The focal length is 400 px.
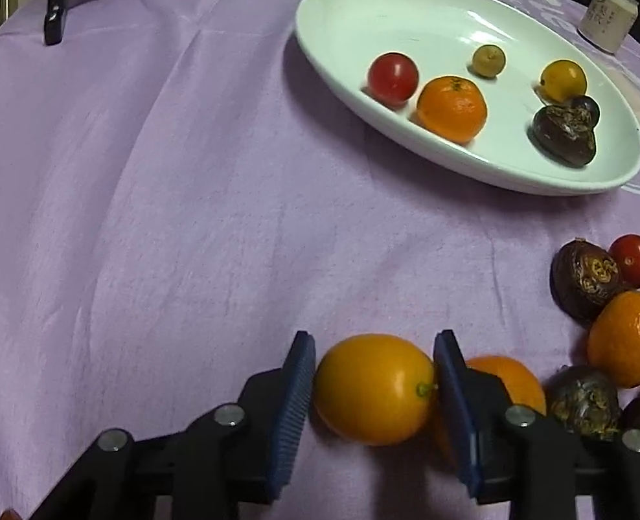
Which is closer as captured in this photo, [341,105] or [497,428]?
[497,428]

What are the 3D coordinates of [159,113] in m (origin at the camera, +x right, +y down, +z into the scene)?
(-0.092, -0.079, 0.198)

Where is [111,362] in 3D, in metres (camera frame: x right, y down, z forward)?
(-0.078, 0.038, 0.130)

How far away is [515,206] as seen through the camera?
7.50 inches

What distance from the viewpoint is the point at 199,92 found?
0.692ft

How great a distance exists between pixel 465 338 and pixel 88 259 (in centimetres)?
16.1

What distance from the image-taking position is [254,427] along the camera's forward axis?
8.2 centimetres

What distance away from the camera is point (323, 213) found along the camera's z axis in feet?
0.57

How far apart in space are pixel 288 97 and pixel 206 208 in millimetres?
89

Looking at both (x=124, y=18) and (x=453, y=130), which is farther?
(x=124, y=18)

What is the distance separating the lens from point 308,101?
0.706 ft

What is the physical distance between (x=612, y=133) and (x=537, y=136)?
78mm

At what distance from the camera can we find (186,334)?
0.460 ft

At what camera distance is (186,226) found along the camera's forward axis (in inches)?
6.46

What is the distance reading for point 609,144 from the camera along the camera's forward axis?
0.703 ft

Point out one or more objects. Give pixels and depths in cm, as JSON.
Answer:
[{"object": "purple-clothed bench", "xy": [127, 192], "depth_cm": 17.0}]

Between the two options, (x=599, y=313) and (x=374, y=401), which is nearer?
(x=374, y=401)

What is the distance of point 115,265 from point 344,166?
0.12 meters
